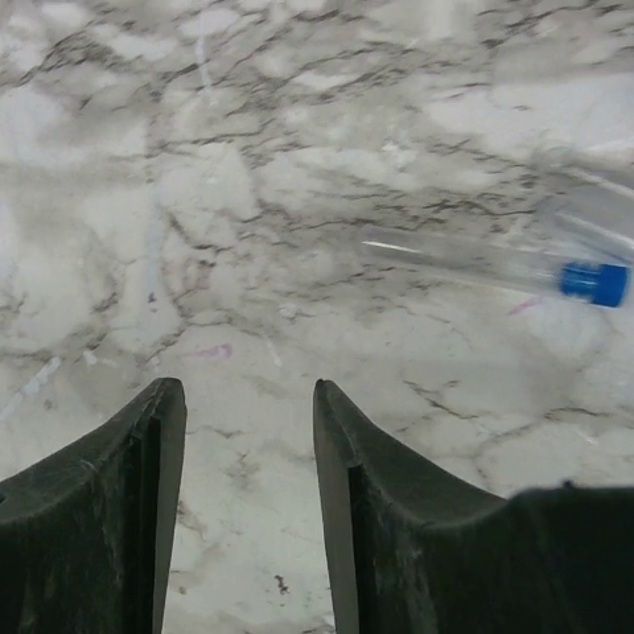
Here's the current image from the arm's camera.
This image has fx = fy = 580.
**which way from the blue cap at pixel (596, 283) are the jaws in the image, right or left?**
Left.

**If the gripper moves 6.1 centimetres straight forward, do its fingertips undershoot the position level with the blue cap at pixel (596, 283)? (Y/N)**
N.

